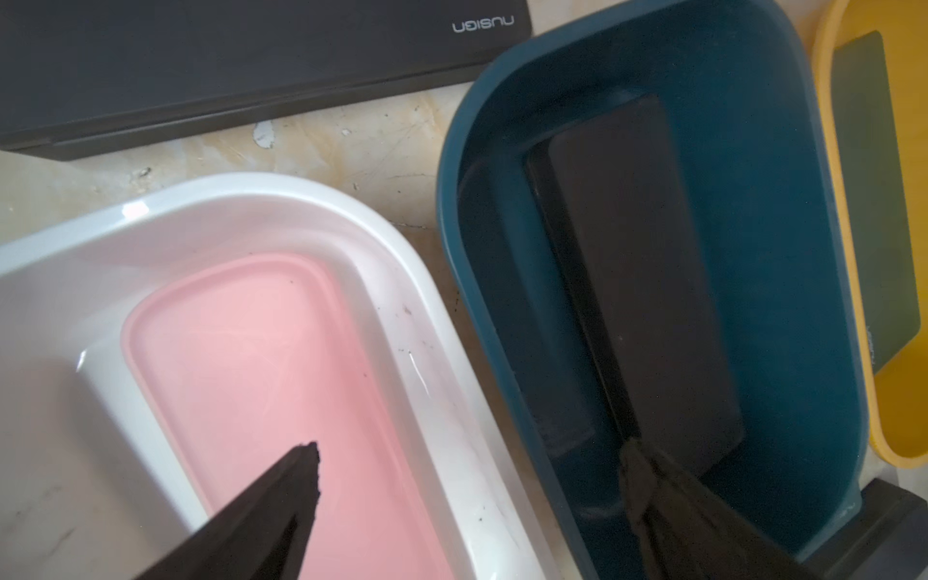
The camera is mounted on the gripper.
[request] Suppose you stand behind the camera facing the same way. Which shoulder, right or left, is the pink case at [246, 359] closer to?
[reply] left
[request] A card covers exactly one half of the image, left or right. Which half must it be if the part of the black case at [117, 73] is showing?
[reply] right
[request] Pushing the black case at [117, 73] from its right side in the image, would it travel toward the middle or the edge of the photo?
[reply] the edge
